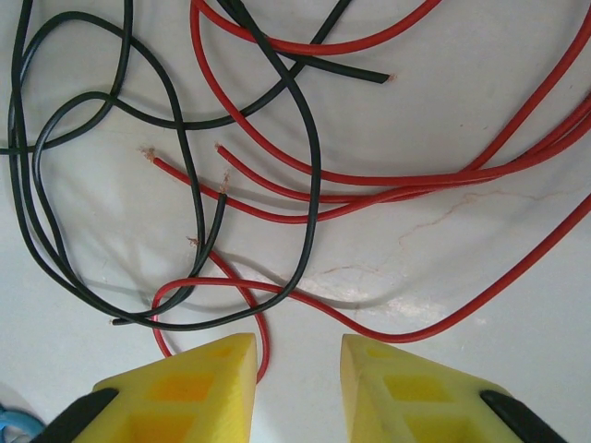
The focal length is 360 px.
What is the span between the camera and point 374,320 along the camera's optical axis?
0.151m

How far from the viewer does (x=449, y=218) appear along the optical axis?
131mm

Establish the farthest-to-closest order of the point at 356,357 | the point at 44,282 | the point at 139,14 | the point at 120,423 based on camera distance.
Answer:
the point at 44,282
the point at 139,14
the point at 356,357
the point at 120,423

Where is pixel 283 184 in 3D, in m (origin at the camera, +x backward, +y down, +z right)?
(-0.146, -0.015, -0.004)

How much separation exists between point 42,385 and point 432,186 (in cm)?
26.4

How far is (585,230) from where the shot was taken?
0.392 feet

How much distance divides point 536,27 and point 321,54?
0.065 meters

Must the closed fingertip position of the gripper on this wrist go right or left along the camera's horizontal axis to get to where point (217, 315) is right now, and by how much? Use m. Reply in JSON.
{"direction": "left", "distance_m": 0.038}

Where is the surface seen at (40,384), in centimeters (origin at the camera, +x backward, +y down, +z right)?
(-23.2, 10.5, -16.4)

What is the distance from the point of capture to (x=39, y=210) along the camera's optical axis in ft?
0.623

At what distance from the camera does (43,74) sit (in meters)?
0.165

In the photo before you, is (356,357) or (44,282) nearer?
(356,357)

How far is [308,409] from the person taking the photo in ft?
0.569

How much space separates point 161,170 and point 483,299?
14.1cm

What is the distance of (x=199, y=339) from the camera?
182mm

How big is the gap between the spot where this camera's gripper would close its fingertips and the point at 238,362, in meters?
0.024

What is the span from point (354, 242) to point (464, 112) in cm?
6.0

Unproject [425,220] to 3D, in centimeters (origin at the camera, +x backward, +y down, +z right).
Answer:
(-13.4, -0.1, 4.9)

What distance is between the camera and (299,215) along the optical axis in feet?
0.485

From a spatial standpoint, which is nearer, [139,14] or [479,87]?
[479,87]

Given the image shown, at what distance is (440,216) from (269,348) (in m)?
0.097

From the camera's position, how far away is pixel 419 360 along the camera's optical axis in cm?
7.5

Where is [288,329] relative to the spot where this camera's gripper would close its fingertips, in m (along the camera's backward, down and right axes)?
(-0.070, 0.015, -0.004)

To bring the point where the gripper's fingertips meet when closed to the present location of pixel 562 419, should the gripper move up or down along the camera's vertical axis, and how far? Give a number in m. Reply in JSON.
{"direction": "down", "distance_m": 0.043}

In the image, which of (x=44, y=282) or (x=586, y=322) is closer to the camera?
(x=586, y=322)

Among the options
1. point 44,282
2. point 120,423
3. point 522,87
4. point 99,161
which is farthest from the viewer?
point 44,282

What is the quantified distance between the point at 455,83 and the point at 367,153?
0.120ft
